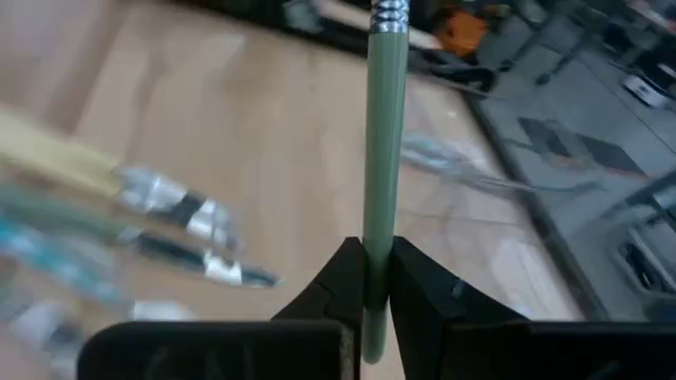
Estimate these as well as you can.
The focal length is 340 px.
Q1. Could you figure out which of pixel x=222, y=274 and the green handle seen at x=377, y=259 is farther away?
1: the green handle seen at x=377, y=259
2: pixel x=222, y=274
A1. 2

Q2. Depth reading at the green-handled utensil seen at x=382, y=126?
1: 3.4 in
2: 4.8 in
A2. 1

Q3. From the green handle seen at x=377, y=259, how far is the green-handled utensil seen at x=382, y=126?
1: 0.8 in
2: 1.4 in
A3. 2

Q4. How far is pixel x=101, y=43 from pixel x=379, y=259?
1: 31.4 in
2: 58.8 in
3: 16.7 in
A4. 3

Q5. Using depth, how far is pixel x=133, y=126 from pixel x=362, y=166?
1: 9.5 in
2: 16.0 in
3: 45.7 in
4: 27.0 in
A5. 1

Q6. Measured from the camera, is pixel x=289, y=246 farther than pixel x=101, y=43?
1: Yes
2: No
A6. 2

